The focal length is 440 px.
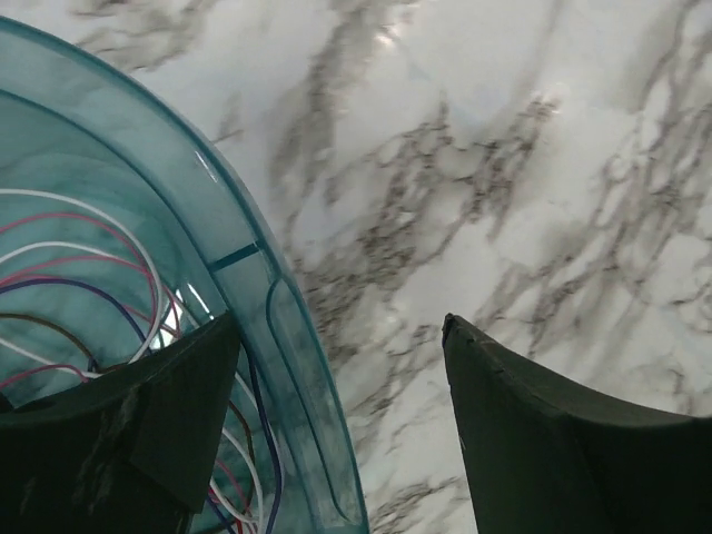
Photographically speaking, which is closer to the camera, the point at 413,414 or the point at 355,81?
the point at 355,81

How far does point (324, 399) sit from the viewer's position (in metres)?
0.210

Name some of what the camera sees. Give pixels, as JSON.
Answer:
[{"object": "clear teal bowl", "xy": [239, 256]}, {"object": "cables", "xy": [78, 260]}]

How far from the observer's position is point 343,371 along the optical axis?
0.695ft

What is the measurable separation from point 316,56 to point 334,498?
0.211 meters

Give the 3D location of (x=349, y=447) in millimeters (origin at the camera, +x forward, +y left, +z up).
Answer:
(219, 5, -89)

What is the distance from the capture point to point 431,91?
193 millimetres

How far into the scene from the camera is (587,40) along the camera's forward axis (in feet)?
0.666

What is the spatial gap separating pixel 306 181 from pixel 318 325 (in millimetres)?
66

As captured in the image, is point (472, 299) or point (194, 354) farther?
point (472, 299)

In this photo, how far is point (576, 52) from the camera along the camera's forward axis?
0.666 ft

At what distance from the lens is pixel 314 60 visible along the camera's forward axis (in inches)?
7.15

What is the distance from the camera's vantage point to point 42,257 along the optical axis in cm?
17.6

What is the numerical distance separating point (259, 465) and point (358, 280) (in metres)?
0.103

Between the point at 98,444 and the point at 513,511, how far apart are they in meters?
0.078

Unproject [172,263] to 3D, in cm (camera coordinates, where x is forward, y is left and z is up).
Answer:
(18.6, 8.0, 0.4)

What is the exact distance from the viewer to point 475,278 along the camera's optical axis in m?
0.216

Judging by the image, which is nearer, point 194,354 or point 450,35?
point 194,354
